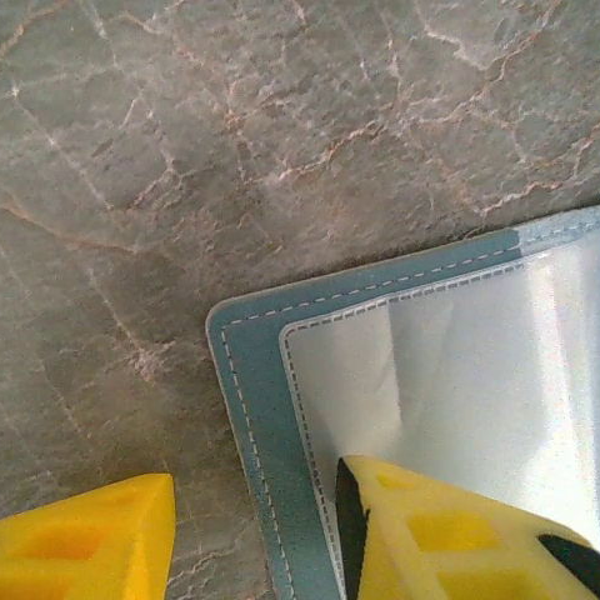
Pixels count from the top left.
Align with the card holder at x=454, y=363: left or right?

right

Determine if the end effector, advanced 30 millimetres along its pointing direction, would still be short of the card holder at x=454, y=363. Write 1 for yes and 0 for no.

0

